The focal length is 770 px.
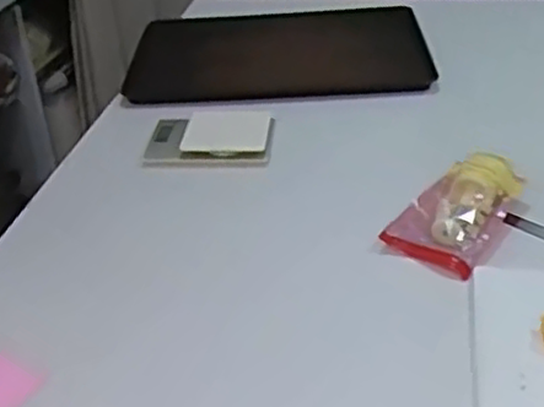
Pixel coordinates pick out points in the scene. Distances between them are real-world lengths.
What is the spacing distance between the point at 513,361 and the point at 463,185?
1.065ft

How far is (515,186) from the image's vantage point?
1107 mm

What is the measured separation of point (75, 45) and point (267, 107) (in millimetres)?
1395

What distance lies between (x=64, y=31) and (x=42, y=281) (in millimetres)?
1592

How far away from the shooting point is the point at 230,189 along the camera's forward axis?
1.292 meters

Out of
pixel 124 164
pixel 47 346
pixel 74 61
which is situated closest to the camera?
pixel 47 346

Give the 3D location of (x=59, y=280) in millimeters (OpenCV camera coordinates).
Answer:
(-291, 105, 1051)

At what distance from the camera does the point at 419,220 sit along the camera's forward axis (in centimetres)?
108.3

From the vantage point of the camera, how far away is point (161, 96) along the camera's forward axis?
5.108 feet

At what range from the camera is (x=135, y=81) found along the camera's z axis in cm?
154.0

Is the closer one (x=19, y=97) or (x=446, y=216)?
(x=446, y=216)

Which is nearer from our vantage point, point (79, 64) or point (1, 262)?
point (1, 262)

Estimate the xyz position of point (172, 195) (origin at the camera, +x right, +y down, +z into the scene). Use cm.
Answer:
(-16.1, -1.3, 125.1)

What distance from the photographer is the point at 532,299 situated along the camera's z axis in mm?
926

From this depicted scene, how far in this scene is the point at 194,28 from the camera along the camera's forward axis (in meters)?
1.576

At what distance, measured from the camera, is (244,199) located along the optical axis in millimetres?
1280

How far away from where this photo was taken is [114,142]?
1.358 metres

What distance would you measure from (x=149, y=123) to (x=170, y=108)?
0.093 m

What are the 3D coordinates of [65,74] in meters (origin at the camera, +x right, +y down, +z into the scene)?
(-0.680, -0.427, 2.535)

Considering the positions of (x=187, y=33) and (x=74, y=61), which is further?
(x=74, y=61)

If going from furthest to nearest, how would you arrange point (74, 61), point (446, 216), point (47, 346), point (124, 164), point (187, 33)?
point (74, 61), point (187, 33), point (124, 164), point (446, 216), point (47, 346)

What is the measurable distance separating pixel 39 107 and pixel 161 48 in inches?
38.97

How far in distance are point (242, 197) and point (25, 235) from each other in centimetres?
35.3
